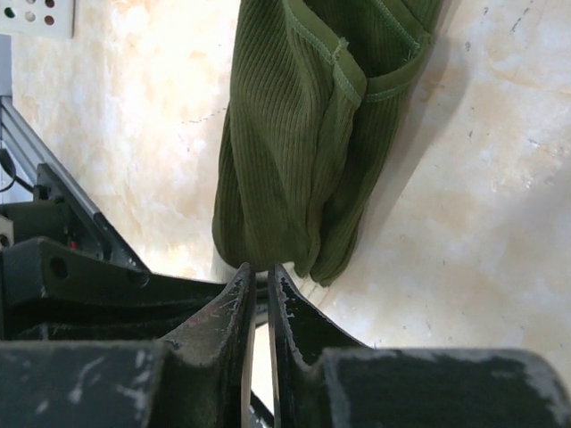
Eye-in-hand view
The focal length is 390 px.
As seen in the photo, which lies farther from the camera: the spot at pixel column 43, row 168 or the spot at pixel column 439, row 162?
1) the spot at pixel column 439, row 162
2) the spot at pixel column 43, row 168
2
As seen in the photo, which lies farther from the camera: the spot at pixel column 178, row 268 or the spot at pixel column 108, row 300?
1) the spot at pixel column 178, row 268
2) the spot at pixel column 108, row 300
1
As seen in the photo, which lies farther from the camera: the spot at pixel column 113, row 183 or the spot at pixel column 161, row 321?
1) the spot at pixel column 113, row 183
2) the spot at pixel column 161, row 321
1
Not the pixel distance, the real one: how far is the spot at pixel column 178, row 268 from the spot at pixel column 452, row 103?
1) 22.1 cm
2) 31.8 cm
1
